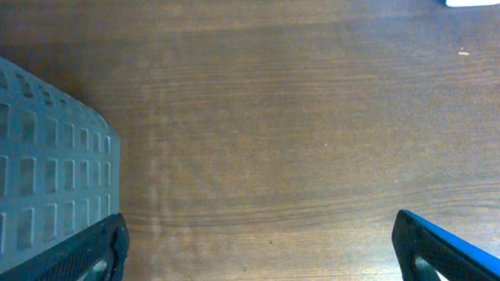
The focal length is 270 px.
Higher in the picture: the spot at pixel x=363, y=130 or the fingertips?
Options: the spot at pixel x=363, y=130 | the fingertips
the spot at pixel x=363, y=130
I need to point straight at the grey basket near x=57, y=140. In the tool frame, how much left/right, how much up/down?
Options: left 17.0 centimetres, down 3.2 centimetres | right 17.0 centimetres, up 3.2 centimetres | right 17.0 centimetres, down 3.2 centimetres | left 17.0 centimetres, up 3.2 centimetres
left 17.0 centimetres, down 3.2 centimetres
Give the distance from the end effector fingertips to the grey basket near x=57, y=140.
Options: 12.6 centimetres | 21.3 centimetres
21.3 centimetres
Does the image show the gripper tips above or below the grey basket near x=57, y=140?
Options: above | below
below
